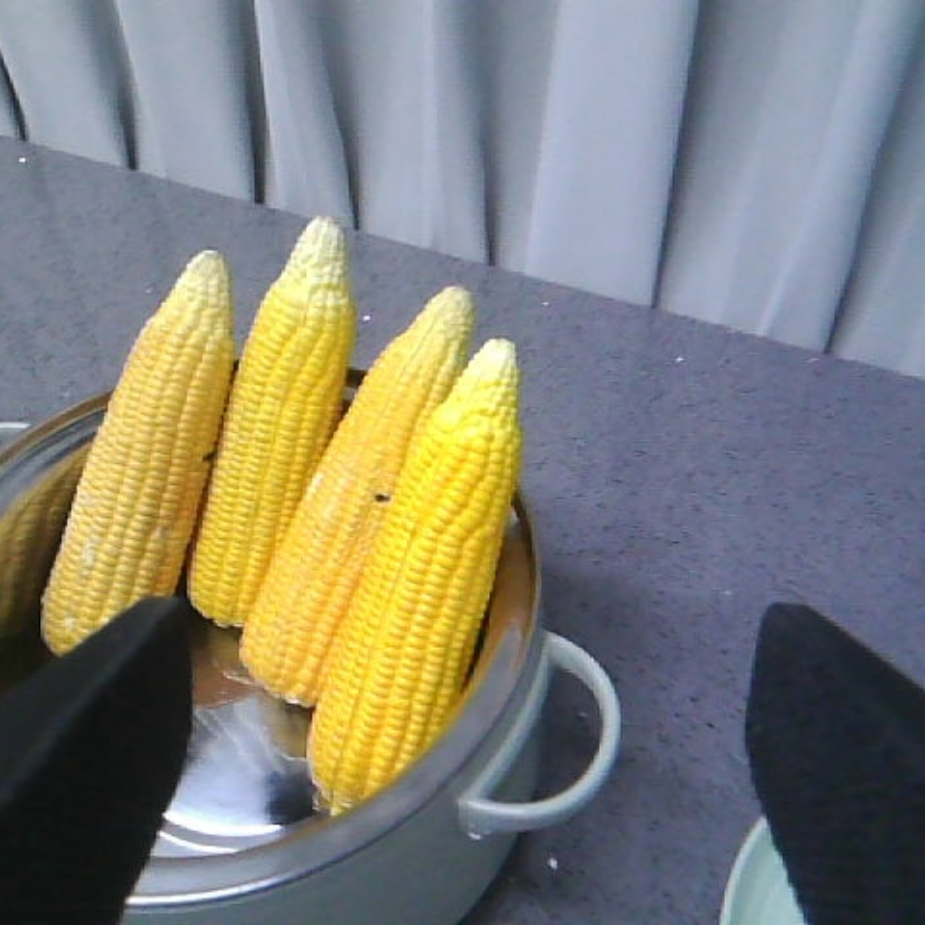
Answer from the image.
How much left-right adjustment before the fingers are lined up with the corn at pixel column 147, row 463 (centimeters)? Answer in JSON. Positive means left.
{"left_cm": 13.1}
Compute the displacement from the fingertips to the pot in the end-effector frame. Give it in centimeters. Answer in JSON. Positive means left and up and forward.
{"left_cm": 2.0, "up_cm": -16.5, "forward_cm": 13.7}
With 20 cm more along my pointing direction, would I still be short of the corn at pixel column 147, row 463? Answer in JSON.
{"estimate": true}
